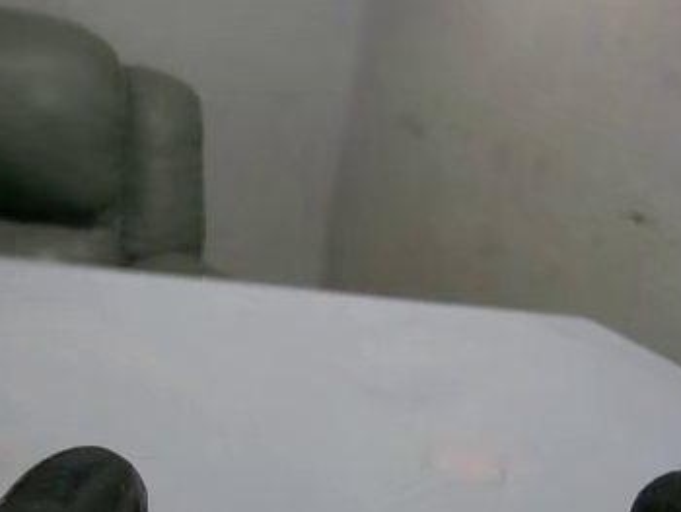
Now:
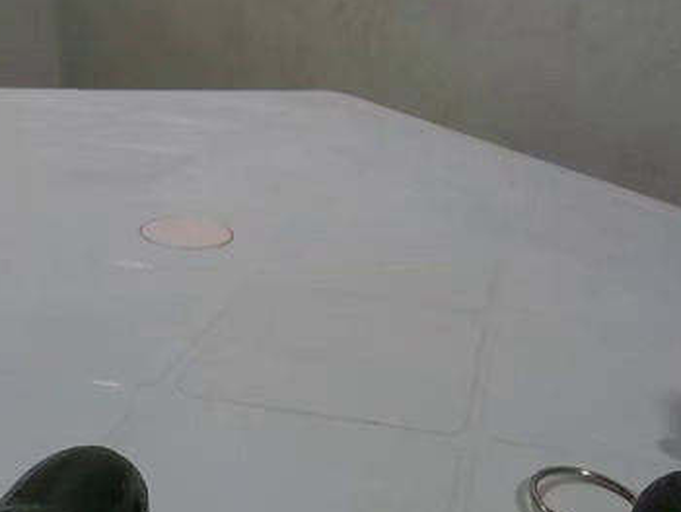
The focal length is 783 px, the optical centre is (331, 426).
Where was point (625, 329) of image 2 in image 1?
out of view
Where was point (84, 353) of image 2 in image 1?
out of view
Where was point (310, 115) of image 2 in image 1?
[562, 342]
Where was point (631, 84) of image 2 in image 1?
out of view
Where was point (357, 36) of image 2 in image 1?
[611, 269]
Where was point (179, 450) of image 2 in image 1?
out of view
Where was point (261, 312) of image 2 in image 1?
out of view
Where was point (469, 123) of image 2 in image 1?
out of view
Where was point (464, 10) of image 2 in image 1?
out of view
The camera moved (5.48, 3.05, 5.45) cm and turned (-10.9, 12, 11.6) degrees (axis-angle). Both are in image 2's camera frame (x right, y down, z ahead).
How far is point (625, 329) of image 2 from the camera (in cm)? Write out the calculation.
In image 1: out of view, so can't triangulate
Estimated depth ~ 37.9 cm
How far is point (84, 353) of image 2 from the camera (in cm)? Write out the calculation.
In image 1: out of view, so can't triangulate
Estimated depth ~ 29.5 cm
